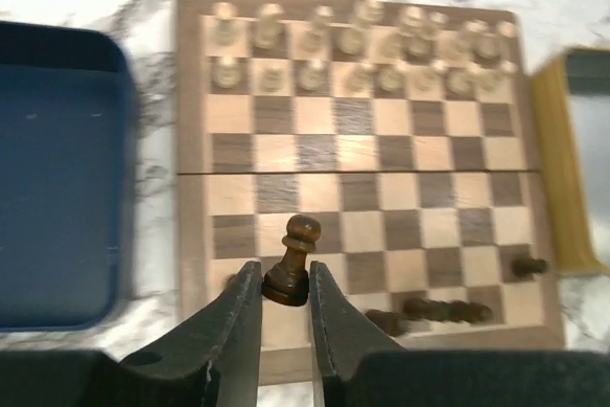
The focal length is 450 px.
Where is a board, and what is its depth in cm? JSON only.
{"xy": [352, 183], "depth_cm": 33.3}
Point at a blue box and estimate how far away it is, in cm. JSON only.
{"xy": [18, 199], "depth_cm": 30.8}
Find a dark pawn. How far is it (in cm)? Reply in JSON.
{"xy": [298, 246], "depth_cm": 13.8}
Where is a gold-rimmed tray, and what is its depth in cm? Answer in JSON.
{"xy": [547, 167], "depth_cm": 36.7}
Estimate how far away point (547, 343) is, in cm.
34.5
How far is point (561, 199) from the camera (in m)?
0.355
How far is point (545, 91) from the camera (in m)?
0.366
